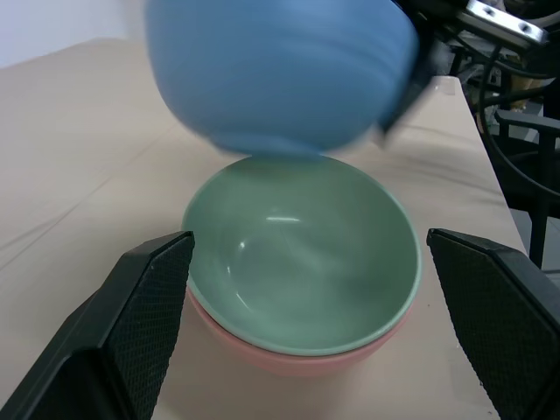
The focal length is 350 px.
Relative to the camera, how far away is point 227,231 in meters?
0.23

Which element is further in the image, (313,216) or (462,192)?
(462,192)

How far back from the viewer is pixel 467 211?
0.34m

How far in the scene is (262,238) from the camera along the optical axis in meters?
0.24

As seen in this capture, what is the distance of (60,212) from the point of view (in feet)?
1.06

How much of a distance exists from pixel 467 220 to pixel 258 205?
0.22 meters

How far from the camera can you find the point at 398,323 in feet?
0.53

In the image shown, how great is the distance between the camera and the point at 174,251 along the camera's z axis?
0.282 ft

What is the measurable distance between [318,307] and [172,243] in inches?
5.88

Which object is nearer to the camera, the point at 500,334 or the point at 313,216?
the point at 500,334

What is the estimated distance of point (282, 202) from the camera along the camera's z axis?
0.25 meters

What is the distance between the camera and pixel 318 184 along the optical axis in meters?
0.24

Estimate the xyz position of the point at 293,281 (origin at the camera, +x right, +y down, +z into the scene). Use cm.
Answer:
(0.9, 4.7, 22.9)

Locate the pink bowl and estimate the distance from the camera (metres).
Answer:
[289,357], 0.144 metres

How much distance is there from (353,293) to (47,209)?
0.960ft

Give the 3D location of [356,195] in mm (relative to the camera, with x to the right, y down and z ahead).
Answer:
(51, -10, 228)

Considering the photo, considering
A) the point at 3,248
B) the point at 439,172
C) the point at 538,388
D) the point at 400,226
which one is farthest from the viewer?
the point at 439,172
